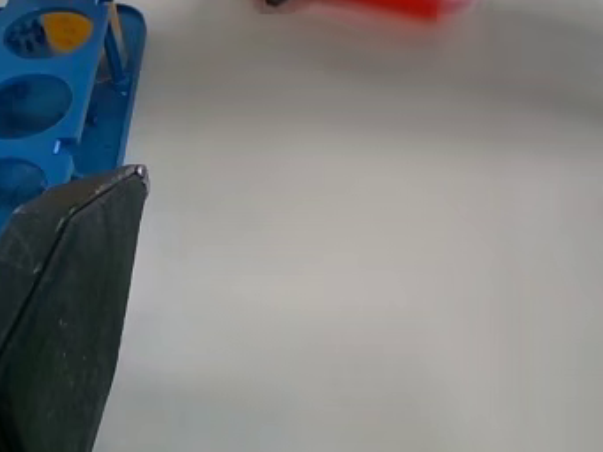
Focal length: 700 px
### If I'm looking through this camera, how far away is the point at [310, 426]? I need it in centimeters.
Looks like 19.5 cm.

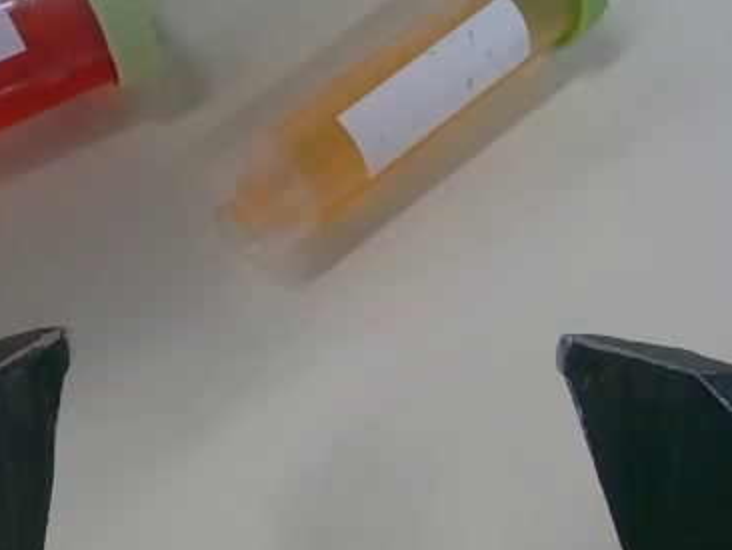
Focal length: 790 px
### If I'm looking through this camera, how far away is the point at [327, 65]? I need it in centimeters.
Looks like 22.5 cm.

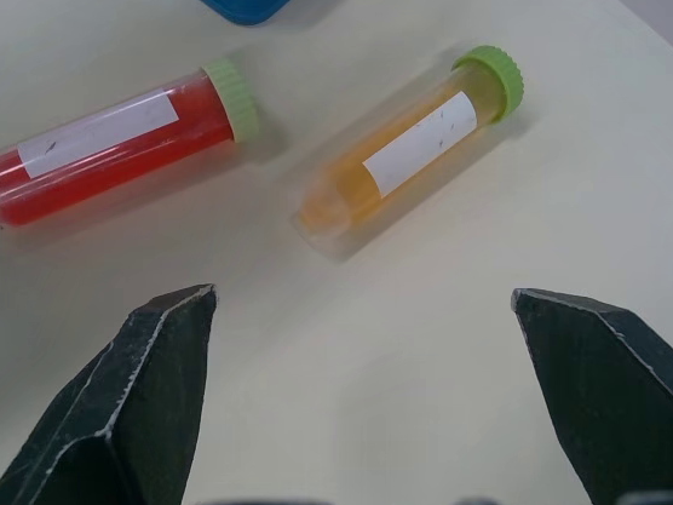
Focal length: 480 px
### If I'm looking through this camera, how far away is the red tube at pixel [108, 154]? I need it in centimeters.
Looks like 17.9 cm.

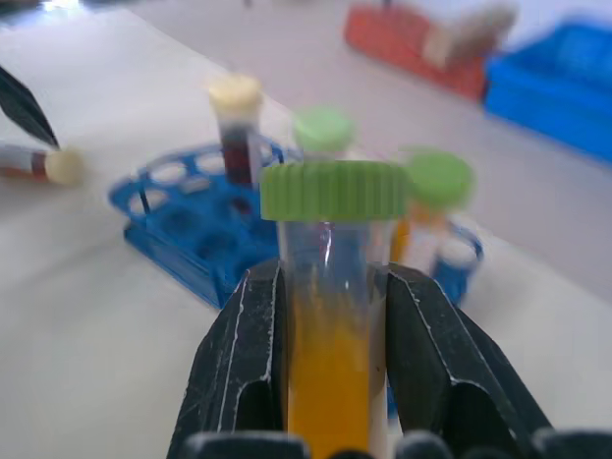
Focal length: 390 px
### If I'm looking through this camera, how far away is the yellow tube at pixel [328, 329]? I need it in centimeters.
Looks like 8.0 cm.

